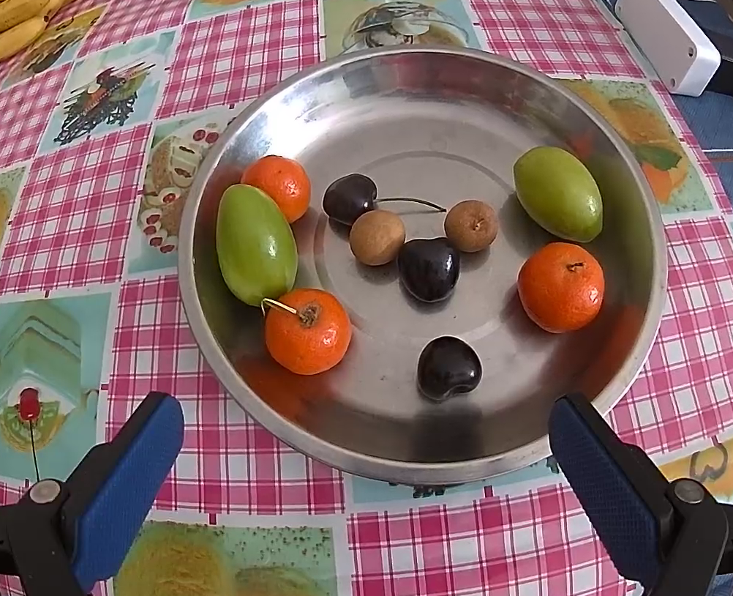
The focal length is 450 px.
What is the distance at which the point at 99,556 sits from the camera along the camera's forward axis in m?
0.058

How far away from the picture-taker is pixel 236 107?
27.8cm

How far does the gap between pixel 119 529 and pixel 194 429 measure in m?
0.142

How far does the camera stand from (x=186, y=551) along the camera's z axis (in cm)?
17.7

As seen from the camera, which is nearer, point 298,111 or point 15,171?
point 298,111

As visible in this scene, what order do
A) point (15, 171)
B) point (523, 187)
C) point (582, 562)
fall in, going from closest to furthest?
point (582, 562)
point (523, 187)
point (15, 171)

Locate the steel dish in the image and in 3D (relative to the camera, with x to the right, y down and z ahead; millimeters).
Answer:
(438,88), at (45, -129, 254)

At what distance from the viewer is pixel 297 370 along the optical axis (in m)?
0.191

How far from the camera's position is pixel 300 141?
9.95 inches

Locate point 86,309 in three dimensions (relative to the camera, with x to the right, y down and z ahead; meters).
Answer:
(-0.168, 0.009, 0.232)

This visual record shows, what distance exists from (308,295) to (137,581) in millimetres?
171

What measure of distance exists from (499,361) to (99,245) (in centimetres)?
24.4

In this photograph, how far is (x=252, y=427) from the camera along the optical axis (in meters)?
0.201

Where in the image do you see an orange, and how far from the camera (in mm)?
[308,330], 185 mm

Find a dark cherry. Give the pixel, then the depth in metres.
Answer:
(445, 368), 0.185 metres

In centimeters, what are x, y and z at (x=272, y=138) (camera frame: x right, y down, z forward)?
(-5.4, -9.1, 24.3)

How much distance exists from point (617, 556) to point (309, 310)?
148 mm

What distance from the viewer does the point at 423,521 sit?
0.177 m

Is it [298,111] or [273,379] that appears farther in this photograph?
[298,111]

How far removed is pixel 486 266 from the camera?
0.223 meters

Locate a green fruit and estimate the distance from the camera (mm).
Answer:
[255, 241], 192 mm
